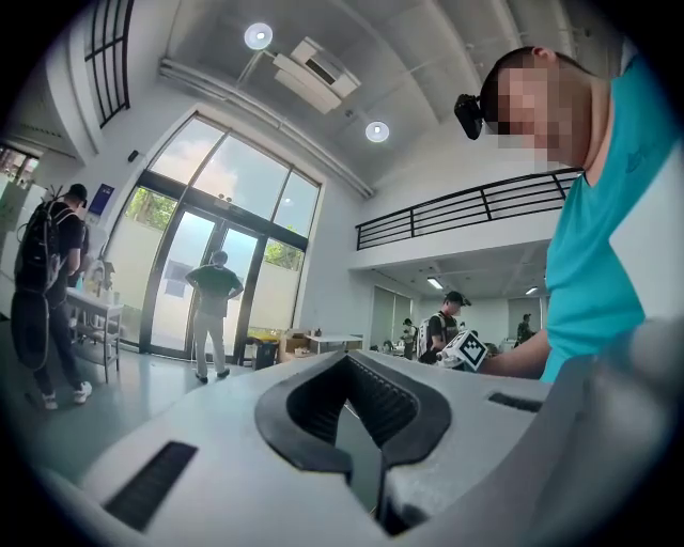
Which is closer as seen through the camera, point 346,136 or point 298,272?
point 298,272

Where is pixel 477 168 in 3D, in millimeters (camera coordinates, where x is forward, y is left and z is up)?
(2522, -2836, 2203)

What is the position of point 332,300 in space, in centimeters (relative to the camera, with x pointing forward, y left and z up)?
(377.6, 26.8, -70.1)

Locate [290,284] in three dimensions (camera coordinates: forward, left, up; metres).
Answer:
(3.358, 1.157, -0.291)

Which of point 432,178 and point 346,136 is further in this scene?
point 346,136

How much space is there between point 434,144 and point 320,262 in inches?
173.17

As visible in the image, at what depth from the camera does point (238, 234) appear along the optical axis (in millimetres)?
2707

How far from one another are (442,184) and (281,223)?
3720 mm

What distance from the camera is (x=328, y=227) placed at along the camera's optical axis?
391.3 cm

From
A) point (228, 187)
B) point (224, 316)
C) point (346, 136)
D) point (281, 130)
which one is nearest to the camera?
point (224, 316)

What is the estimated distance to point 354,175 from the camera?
4101 mm

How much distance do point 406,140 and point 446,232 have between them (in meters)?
3.282

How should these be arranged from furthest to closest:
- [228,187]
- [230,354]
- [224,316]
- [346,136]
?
[346,136] → [228,187] → [230,354] → [224,316]

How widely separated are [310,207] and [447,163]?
3561 millimetres

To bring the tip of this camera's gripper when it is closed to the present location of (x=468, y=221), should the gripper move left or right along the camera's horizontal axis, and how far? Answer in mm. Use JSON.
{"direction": "right", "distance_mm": 2340}

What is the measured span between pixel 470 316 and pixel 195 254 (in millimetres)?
8503

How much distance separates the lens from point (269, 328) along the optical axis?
9.566 ft

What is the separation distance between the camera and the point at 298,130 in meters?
2.917

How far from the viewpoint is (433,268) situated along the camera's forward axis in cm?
395.8

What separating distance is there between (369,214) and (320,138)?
2630 mm

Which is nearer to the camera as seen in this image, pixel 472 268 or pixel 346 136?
pixel 472 268

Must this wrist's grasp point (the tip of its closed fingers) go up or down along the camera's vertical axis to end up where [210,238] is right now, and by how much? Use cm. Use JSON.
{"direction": "up", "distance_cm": 61.5}

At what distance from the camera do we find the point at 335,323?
12.284 feet

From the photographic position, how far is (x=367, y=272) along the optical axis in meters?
4.764

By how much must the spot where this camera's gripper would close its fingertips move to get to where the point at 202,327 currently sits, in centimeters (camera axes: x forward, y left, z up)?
(150.1, 181.0, -66.5)

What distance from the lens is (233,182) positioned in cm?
265.6

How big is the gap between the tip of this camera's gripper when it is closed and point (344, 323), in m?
4.039
